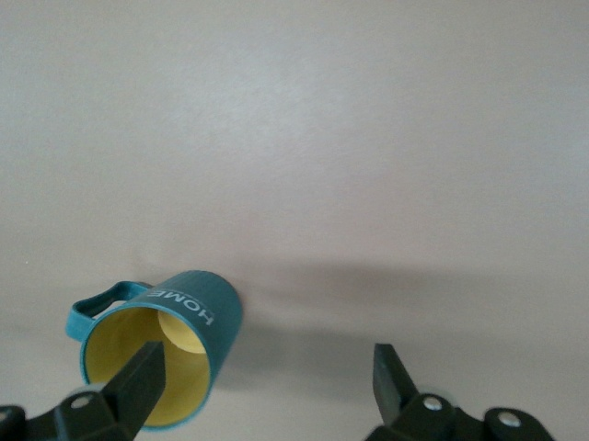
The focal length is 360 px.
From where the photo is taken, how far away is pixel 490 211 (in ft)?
0.930

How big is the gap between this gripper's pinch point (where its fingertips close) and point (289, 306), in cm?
14.0

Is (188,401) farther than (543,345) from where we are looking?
No

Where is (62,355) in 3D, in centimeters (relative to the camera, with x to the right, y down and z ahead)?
(-21.6, 12.3, 32.4)

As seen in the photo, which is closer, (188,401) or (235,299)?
(188,401)

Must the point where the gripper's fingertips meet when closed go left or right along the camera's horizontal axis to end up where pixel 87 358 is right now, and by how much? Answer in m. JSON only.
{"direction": "left", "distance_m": 0.119}

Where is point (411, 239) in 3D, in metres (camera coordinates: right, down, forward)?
(0.094, 0.014, 0.290)

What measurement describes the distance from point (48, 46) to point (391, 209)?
12.44 inches

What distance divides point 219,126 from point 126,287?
6.12 inches

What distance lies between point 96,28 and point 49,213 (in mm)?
162

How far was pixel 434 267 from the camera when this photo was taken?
291mm

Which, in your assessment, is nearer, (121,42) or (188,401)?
(188,401)

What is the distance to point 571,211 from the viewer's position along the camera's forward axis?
0.916 ft

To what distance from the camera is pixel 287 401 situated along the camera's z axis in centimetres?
31.3

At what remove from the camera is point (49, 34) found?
0.965 ft

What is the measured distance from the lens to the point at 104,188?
0.305m

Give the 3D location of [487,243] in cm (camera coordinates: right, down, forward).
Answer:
(15.4, 1.8, 28.6)

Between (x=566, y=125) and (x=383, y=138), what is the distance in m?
0.140

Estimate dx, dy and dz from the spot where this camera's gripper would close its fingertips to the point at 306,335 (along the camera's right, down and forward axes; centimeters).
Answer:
(1.9, 3.8, 14.1)

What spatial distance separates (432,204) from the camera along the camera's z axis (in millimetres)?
286

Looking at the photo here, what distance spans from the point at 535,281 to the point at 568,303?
33mm

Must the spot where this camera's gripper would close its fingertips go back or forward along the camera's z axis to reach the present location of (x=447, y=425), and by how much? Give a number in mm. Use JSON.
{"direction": "back", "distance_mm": 69}

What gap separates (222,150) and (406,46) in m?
0.167

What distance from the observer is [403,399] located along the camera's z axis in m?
0.112

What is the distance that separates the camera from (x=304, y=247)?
0.975ft
